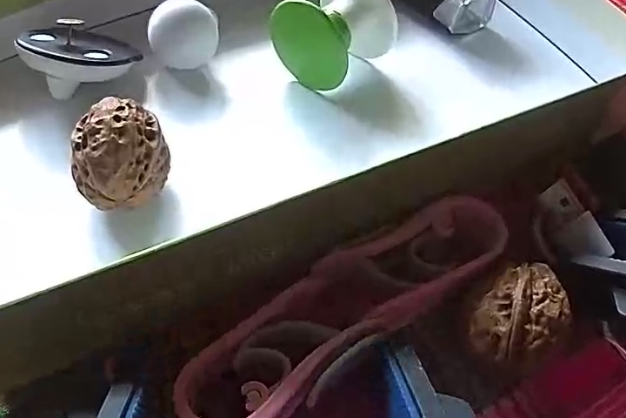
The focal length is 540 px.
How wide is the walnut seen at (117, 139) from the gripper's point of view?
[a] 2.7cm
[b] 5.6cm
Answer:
a
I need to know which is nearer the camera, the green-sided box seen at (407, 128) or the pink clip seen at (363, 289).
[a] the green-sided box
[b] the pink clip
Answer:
b
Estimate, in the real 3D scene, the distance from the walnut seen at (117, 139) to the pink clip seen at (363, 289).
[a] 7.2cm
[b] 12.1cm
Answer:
a
